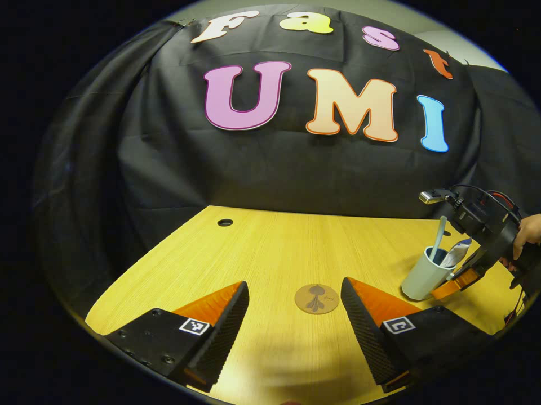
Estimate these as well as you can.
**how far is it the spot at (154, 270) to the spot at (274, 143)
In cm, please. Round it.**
~54 cm

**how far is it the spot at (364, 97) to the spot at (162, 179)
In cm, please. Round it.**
~83 cm

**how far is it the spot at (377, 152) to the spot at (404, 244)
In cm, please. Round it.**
~38 cm

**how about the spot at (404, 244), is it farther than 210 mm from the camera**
Yes

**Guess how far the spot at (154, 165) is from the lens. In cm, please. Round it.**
~60 cm

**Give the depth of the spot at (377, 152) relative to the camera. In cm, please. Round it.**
~55 cm

